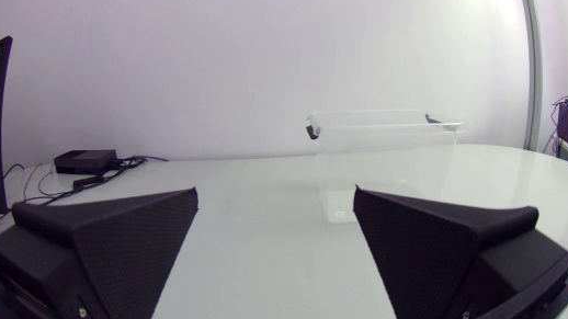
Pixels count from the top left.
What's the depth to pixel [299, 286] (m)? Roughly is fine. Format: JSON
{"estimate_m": 0.29}
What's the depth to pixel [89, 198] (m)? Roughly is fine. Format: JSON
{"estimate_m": 0.48}
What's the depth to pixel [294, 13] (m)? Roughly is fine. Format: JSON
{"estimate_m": 0.67}
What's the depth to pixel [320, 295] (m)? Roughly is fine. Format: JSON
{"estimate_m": 0.27}
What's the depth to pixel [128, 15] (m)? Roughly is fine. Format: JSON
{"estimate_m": 0.61}
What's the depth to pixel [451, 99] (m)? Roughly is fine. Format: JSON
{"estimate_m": 0.81}
